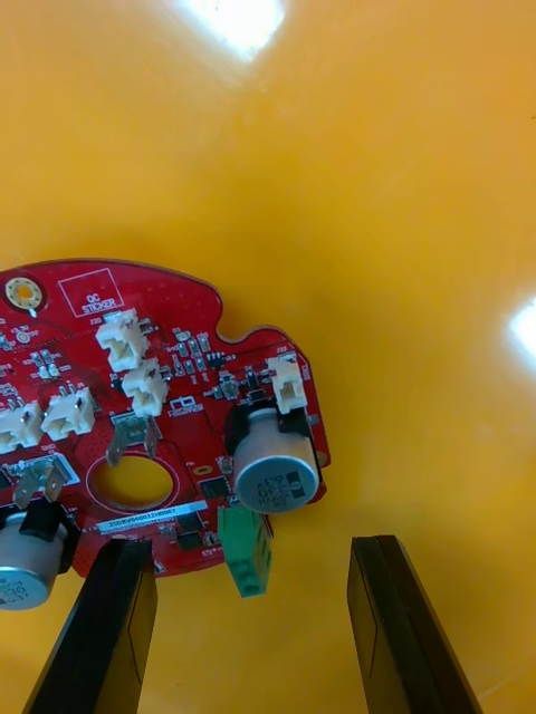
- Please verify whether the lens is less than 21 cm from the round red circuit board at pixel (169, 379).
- yes
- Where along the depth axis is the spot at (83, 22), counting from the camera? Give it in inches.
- approx. 2.9 in
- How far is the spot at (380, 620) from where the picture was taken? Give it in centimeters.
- approx. 7.9 cm
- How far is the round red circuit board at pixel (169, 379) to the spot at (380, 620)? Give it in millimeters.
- approx. 59 mm
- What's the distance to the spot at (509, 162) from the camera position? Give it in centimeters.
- approx. 8.4 cm
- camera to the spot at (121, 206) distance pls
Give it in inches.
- approx. 3.4 in
